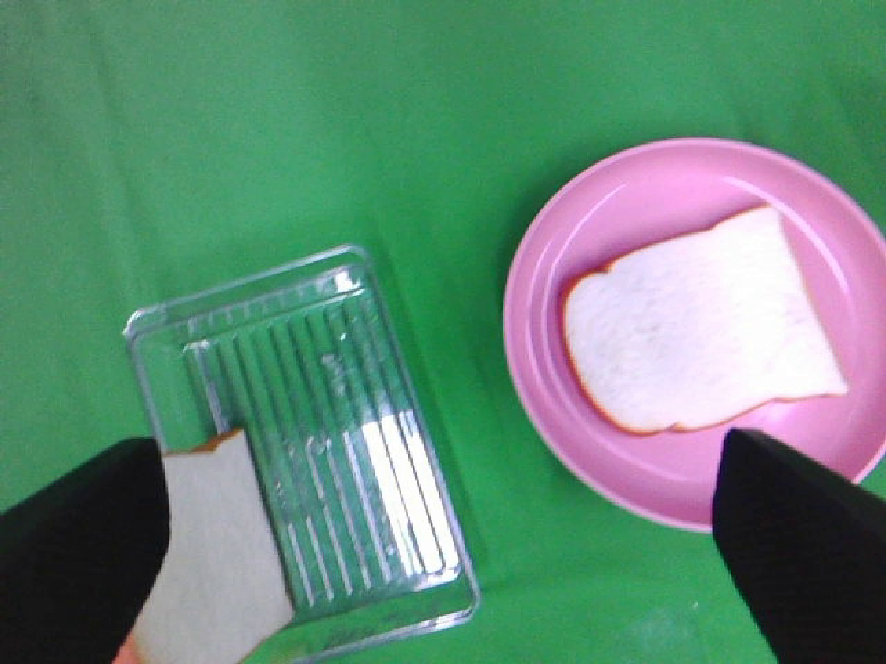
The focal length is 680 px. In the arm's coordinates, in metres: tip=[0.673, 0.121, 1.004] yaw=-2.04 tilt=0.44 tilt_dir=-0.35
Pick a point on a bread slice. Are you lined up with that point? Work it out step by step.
Bread slice: pixel (697, 331)
Where the gripper would land: (456, 393)
Error right in the picture ≈ 0.128 m
Error up in the picture ≈ 0.037 m
Picture right, in the arm's axes = (cos(yaw), sin(yaw)) = (cos(-2.04), sin(-2.04)) = (-0.452, -0.892)
Picture up, in the arm's axes = (-sin(yaw), cos(yaw)) = (0.892, -0.452)
Move = error right × picture right + error up × picture up = 0.128 × (-0.452, -0.892) + 0.037 × (0.892, -0.452) = (-0.025, -0.131) m
Goal = tip + move = (0.673, 0.121) + (-0.025, -0.131) = (0.648, -0.010) m
Distance to move = √((-0.025)² + (-0.131)²) = 0.133 m
Lined up (within 0.02 m)? 0.133 ≥ 0.02, so no
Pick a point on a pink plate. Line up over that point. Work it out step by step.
Pink plate: pixel (662, 190)
Where the gripper would land: (456, 393)
Error right in the picture ≈ 0.117 m
Error up in the picture ≈ 0.118 m
Picture right, in the arm's axes = (cos(yaw), sin(yaw)) = (cos(-2.04), sin(-2.04)) = (-0.452, -0.892)
Picture up, in the arm's axes = (-sin(yaw), cos(yaw)) = (0.892, -0.452)
Move = error right × picture right + error up × picture up = 0.117 × (-0.452, -0.892) + 0.118 × (0.892, -0.452) = (0.052, -0.158) m
Goal = tip + move = (0.673, 0.121) + (0.052, -0.158) = (0.725, -0.037) m
Distance to move = √(0.052² + (-0.158)²) = 0.166 m
Lined up before the move (within 0.02 m)? 0.166 ≥ 0.02, so no
